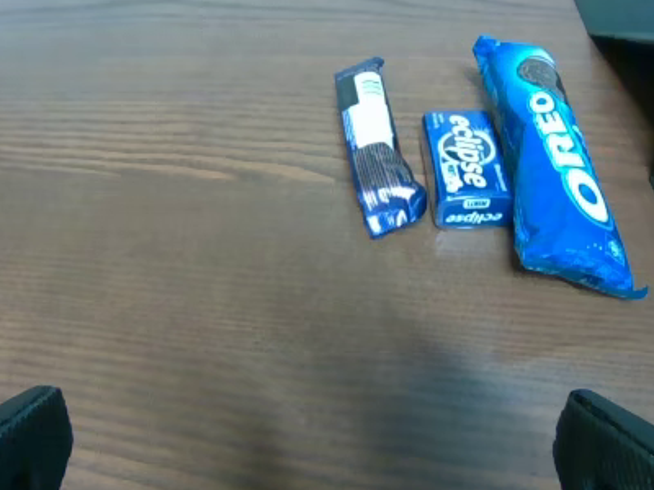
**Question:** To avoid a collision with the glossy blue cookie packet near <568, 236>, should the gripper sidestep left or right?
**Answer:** Left

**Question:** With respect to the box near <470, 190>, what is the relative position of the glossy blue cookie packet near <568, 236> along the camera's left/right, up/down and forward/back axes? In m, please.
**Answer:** Right 0.032 m, down 0.023 m and back 0.039 m

